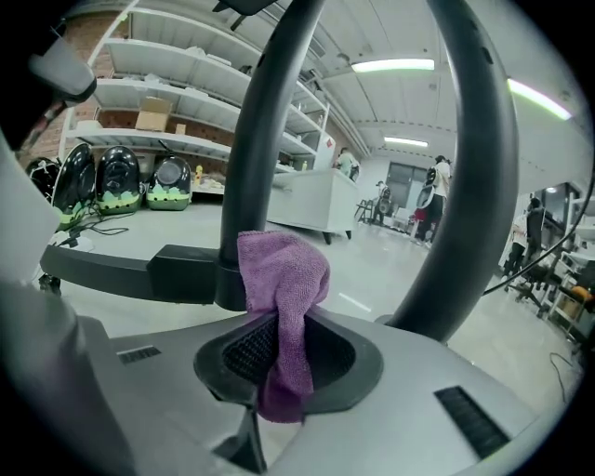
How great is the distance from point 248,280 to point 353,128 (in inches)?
183.38

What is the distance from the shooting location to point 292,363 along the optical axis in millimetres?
88

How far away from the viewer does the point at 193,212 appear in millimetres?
918

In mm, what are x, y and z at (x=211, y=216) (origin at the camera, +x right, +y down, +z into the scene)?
(-596, -167, 919)

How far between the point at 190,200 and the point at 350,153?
2.911 metres

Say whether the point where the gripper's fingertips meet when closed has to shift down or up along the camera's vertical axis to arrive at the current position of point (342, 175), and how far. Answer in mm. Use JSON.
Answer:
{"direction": "up", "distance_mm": 433}

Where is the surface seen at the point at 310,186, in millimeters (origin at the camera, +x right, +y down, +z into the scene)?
(95, -327, 832)

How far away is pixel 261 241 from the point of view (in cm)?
10.8

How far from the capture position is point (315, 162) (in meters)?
2.198

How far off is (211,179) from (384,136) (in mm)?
4929

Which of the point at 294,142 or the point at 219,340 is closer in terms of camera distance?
the point at 219,340

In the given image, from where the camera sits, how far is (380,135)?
3379mm

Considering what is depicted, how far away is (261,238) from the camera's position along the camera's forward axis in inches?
4.27

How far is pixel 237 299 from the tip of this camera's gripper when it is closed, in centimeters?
7.5

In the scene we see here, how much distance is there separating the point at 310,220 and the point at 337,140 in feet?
12.903

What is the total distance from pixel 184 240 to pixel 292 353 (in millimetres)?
589

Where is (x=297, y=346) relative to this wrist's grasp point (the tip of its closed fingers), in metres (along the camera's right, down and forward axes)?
(0.010, 0.027, -0.017)

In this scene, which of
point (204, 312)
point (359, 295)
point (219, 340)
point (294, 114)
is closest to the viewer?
point (219, 340)

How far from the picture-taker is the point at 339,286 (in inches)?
16.58

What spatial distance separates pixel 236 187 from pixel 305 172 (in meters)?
0.807

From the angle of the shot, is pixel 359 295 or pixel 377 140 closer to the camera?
pixel 359 295

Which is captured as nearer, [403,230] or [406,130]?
[406,130]

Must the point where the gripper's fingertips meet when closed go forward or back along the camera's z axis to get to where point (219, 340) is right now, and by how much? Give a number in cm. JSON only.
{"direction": "back", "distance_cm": 4.8}

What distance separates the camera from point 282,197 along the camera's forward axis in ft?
3.548

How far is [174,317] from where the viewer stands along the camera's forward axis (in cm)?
18.4

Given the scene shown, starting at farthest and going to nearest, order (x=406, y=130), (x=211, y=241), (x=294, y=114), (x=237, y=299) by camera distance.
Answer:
(x=406, y=130) > (x=294, y=114) > (x=211, y=241) > (x=237, y=299)

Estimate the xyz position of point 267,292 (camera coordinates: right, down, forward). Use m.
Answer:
(-0.021, 0.041, 0.104)
